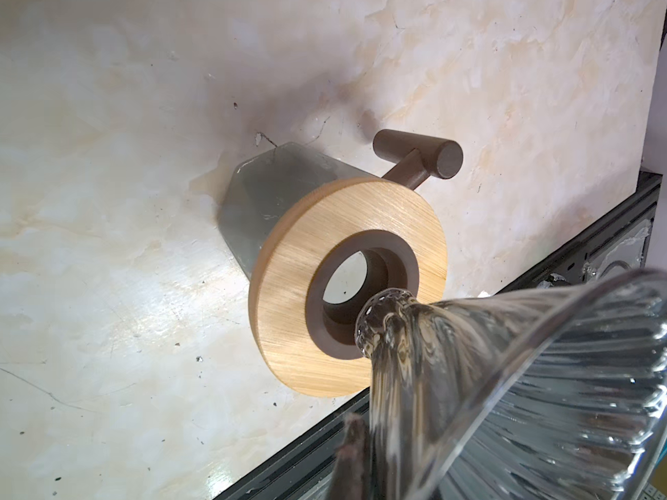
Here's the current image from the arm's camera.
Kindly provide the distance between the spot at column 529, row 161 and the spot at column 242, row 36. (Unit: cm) 29.7 cm
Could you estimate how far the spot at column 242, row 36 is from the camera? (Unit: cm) 20.0 cm
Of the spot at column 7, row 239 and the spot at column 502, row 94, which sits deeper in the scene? the spot at column 502, row 94
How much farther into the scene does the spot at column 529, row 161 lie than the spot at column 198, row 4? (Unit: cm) 15.4 cm
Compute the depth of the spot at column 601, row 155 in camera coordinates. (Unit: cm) 40.0 cm
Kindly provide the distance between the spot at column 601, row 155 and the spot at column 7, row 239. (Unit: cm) 55.5 cm
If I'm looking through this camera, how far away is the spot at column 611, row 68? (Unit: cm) 35.7 cm
